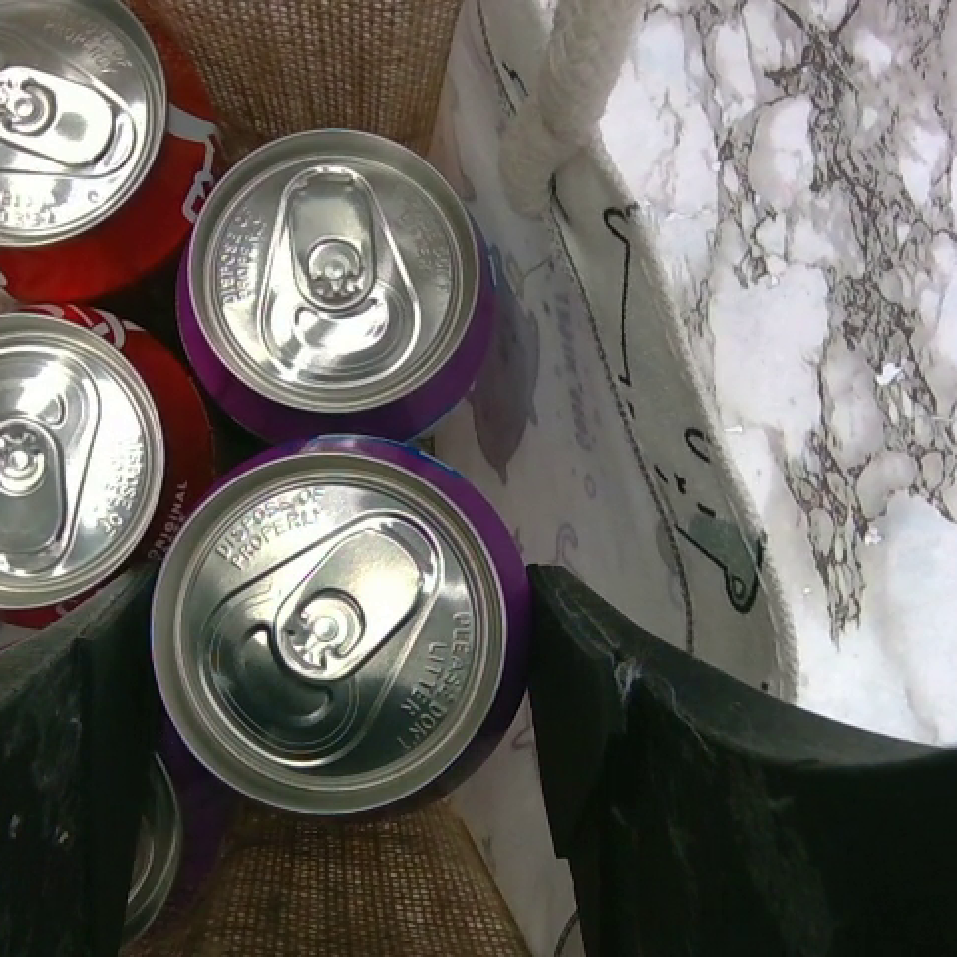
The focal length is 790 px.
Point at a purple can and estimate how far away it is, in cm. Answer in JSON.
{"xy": [337, 288], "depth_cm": 14.6}
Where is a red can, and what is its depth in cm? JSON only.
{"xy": [54, 160], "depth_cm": 14.5}
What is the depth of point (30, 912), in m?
0.080
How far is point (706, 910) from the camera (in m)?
0.069
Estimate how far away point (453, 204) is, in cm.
14.9
